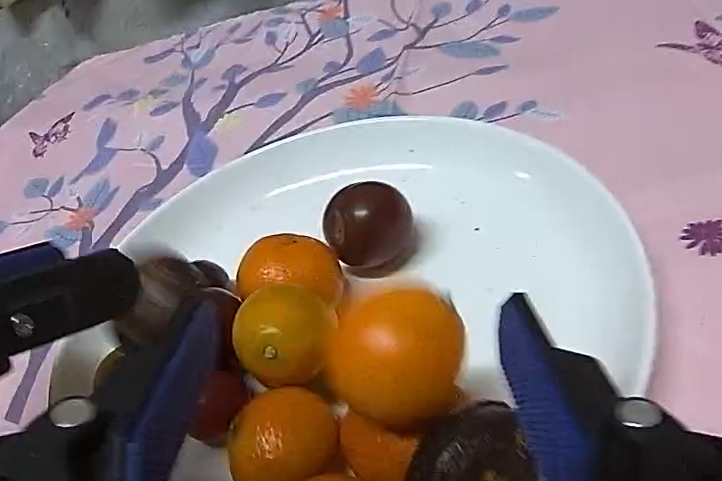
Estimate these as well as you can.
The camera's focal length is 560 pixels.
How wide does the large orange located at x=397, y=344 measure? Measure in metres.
about 0.039 m

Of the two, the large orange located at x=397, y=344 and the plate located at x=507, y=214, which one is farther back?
the plate

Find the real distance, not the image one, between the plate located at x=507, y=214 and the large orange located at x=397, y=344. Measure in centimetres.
about 13.1 cm

